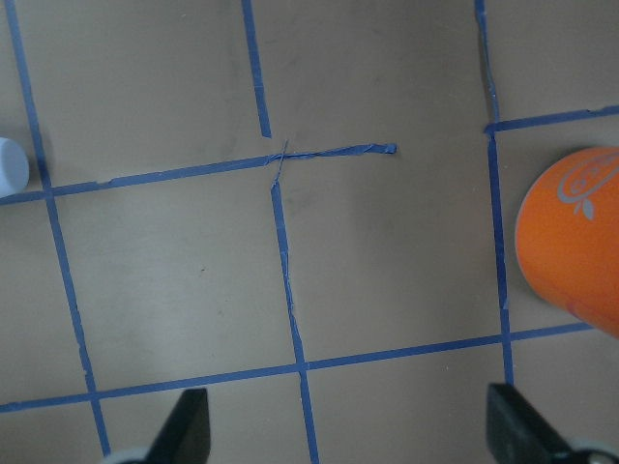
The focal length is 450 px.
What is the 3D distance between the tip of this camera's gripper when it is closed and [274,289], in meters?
0.34

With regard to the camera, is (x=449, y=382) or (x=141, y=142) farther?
(x=449, y=382)

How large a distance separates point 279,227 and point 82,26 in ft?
0.95

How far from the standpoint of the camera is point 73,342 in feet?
1.66

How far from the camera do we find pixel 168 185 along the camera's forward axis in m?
0.48

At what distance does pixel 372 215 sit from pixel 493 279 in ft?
0.51

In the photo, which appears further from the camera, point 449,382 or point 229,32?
point 449,382

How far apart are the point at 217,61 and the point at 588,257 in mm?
393

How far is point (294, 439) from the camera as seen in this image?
1.726 ft

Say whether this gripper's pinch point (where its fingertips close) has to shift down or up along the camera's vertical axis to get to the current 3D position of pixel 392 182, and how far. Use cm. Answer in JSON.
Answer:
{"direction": "up", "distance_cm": 11.3}

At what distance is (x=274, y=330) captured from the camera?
19.94 inches

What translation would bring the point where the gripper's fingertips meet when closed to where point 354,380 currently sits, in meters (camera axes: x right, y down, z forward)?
(0.038, 0.111, 0.355)

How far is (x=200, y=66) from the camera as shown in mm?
467

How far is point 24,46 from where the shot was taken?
462mm

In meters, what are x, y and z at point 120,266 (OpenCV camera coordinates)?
(-0.210, 0.036, 0.495)

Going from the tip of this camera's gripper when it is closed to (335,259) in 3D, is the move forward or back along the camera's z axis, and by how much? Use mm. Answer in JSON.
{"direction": "forward", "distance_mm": 336}

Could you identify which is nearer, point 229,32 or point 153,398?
point 229,32

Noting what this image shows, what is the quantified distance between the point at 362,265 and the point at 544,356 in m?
0.24

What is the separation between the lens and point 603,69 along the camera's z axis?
0.47 m

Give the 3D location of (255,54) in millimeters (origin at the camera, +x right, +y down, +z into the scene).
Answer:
(-57, -186, 466)

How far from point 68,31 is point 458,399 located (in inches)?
23.06

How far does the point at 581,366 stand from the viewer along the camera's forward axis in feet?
1.69

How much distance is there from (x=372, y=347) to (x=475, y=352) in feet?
0.39

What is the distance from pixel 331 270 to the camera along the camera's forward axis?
19.59 inches

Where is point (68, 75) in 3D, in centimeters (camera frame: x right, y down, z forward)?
(-25.3, -16.5, 46.7)
